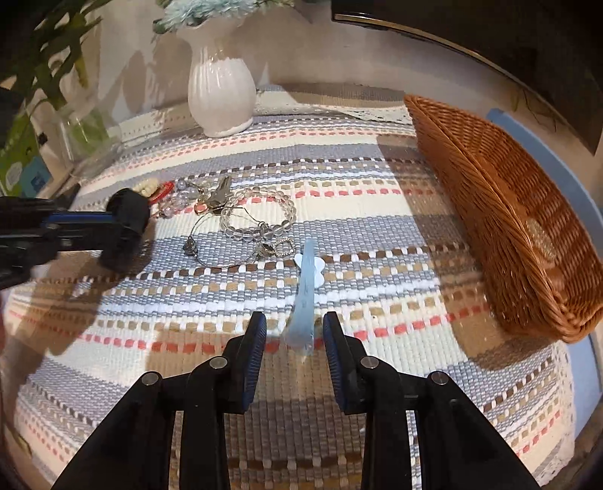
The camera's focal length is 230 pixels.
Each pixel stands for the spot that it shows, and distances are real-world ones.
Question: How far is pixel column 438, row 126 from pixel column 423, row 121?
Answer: 2.0 cm

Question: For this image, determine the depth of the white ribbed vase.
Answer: 22.2 cm

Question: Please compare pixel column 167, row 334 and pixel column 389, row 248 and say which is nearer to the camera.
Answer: Pixel column 167, row 334

